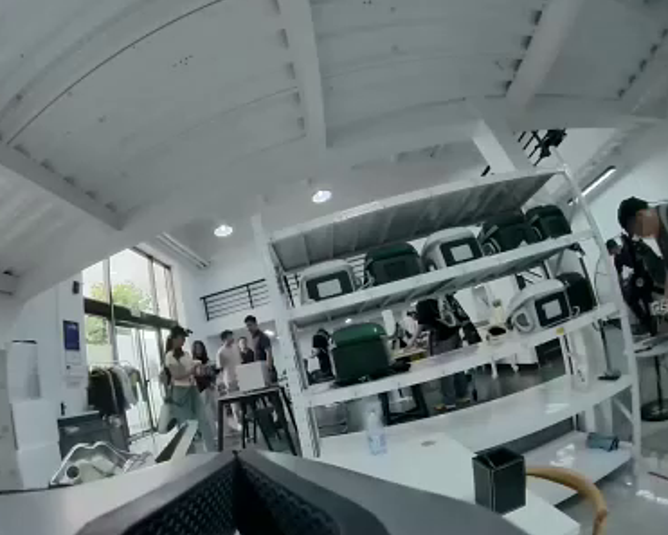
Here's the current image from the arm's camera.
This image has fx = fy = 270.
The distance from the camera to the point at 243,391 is 221 centimetres.
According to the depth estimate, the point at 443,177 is 696 centimetres from the camera.
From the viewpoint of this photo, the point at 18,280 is 181 centimetres away.
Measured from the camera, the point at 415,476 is 72 centimetres away.
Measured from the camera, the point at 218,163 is 207 centimetres away.
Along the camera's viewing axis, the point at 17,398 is 125 centimetres out.
